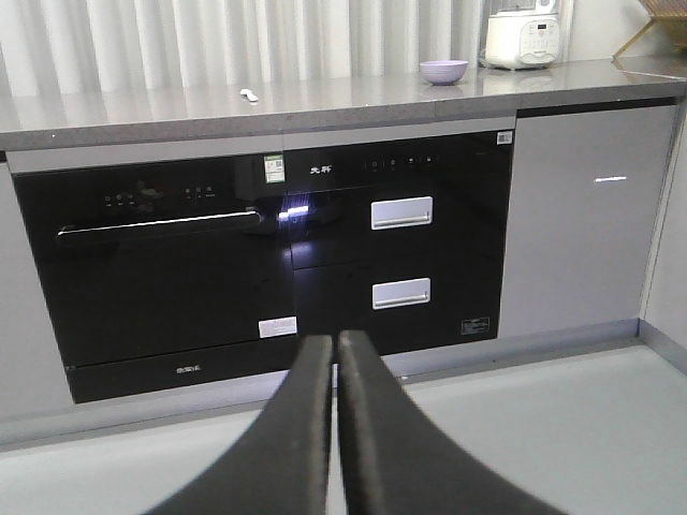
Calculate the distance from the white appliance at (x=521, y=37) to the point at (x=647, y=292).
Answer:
0.86 m
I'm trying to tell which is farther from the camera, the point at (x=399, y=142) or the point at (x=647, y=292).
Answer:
the point at (x=647, y=292)
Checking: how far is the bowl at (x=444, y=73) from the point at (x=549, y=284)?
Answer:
0.67 m
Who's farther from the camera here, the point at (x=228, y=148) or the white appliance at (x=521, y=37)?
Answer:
the white appliance at (x=521, y=37)
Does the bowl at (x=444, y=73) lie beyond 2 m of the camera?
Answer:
no
